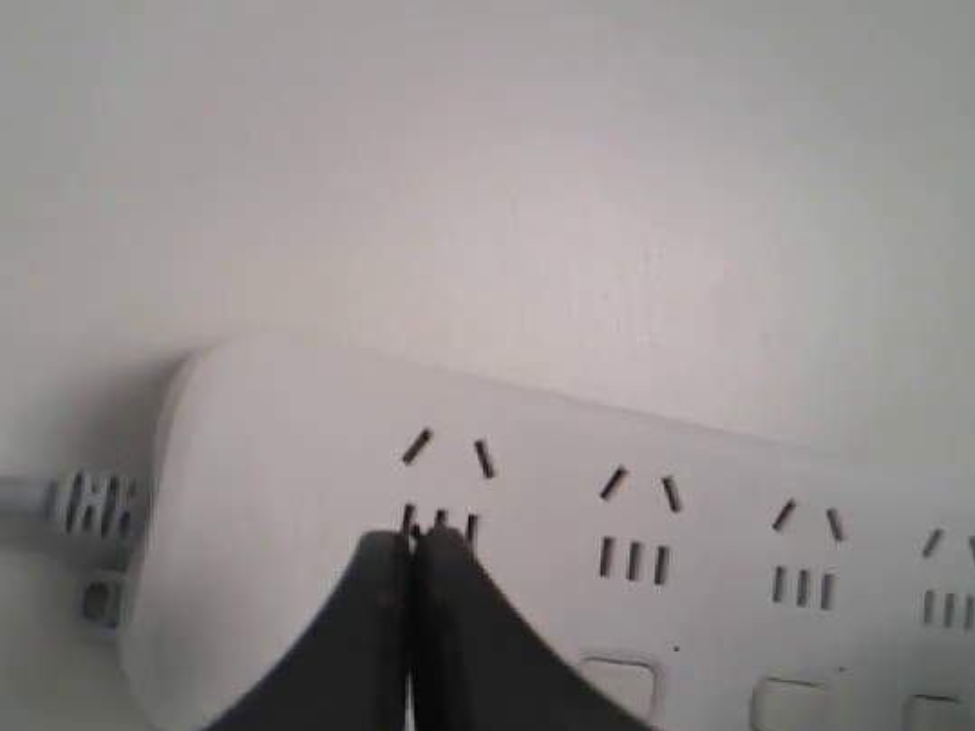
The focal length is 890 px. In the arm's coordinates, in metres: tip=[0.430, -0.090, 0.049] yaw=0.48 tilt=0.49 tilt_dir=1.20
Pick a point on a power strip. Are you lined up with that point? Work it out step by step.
Power strip: at (769, 598)
Going straight down, the gripper lands at: (332, 569)
Offset right in the image ≈ 0.091 m
Offset up in the image ≈ -0.011 m
Image right, in the arm's axes = (cos(yaw), sin(yaw)) = (cos(0.48), sin(0.48)) = (0.887, 0.462)
Image up, in the arm's axes = (-sin(yaw), cos(yaw)) = (-0.462, 0.887)
Move = offset right × image right + offset up × image up = 0.091 × (0.887, 0.462) + (-0.011) × (-0.462, 0.887) = (0.086, 0.032) m
New position = tip + move = (0.430, -0.090) + (0.086, 0.032) = (0.516, -0.058) m
Length of the move = √(0.086² + 0.032²) = 0.092 m
Lined up (within 0.02 m)? 0.092 ≥ 0.02, so no
